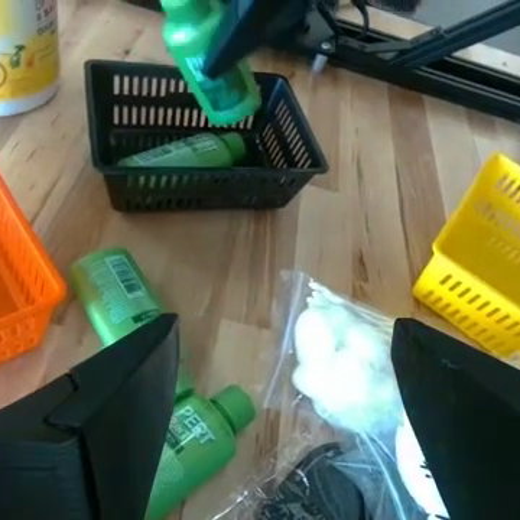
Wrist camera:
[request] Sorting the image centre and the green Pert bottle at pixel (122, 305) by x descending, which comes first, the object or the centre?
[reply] The centre
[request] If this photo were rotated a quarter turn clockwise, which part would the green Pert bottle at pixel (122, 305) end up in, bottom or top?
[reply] Top
